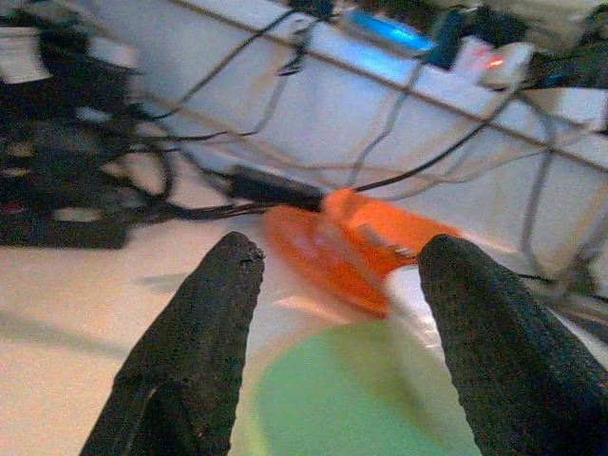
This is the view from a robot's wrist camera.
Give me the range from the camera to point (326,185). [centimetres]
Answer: 54.6 centimetres
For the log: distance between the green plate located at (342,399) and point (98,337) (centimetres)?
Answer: 14.3 centimetres
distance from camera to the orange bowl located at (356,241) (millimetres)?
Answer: 327 millimetres
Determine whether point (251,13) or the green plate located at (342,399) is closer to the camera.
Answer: the green plate located at (342,399)
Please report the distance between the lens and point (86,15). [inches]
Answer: 18.6 inches
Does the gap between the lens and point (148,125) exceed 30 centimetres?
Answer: yes
